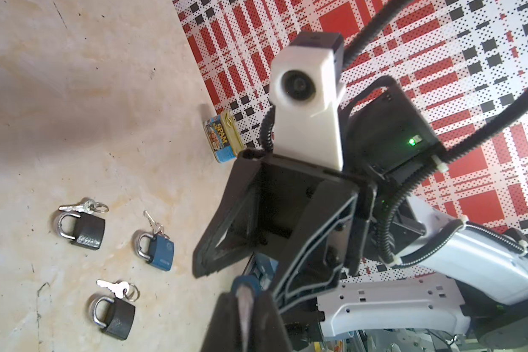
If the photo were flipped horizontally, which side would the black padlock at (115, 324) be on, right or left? right
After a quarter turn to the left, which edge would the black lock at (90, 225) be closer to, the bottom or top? bottom
